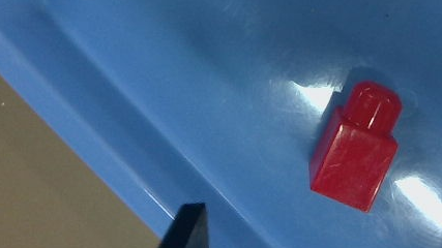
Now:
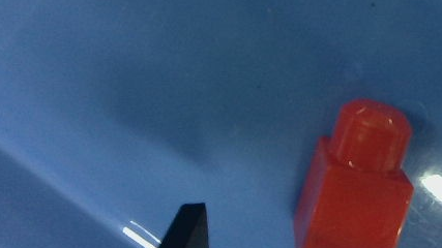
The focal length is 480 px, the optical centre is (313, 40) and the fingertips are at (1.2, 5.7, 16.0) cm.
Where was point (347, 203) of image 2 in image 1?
[350, 148]
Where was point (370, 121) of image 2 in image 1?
[373, 95]
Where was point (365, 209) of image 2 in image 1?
[362, 155]
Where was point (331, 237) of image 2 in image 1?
[336, 170]
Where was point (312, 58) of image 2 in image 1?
[338, 47]
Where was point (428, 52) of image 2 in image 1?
[423, 56]
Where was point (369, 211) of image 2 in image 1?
[364, 157]
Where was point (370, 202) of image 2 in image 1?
[366, 150]
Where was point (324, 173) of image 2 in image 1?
[336, 126]
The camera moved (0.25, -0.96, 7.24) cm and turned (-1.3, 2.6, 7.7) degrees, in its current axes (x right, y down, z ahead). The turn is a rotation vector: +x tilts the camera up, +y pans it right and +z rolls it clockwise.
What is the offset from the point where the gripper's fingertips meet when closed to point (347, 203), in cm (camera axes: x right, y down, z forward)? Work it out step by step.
Same point in image 1: (350, 148)
Lens distortion: small
Corrected for the turn = (350, 148) rotated by (1.3, -2.6, -7.7) degrees = (341, 132)
Disparity in y = 132 - 203 = -71 px
Pixels from centre = 132 - 40 = 92 px
Depth = (focal length * move down - pixels from centre * move ahead) / disparity = (480 * (-0.96) - 92 * 7.24) / (-71) = (-460.8 - 666.08) / (-71) = -1126.88 / (-71) = 15.9 cm
Right of the camera = (x - centre x) * depth / focal length = (347 - 313) * 15.9 / 480 = 1.1 cm
Down from the camera = (y - centre y) * depth / focal length = (203 - 40) * 15.9 / 480 = 5.4 cm
Offset = (right, down, depth) - fingertips = (1.1, 5.4, 15.9) - (1.2, 5.7, 16.0) = (-0.1, -0.3, -0.1) cm
Is that point where the fingertips would close? yes
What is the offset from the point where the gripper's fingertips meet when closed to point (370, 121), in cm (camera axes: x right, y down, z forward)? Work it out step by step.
Same point in image 1: (373, 95)
Lens distortion: small
Corrected for the turn = (373, 95) rotated by (1.3, -2.6, -7.7) degrees = (357, 77)
Disparity in y = 77 - 121 = -44 px
Pixels from centre = 77 - 40 = 37 px
Depth = (focal length * move down - pixels from centre * move ahead) / disparity = (480 * (-0.96) - 37 * 7.24) / (-44) = (-460.8 - 267.88) / (-44) = -728.68 / (-44) = 16.6 cm
Right of the camera = (x - centre x) * depth / focal length = (370 - 313) * 16.6 / 480 = 2.0 cm
Down from the camera = (y - centre y) * depth / focal length = (121 - 40) * 16.6 / 480 = 2.8 cm
Offset = (right, down, depth) - fingertips = (2.0, 2.8, 16.6) - (1.2, 5.7, 16.0) = (0.8, -2.9, 0.6) cm
Is that point where the fingertips would close? no
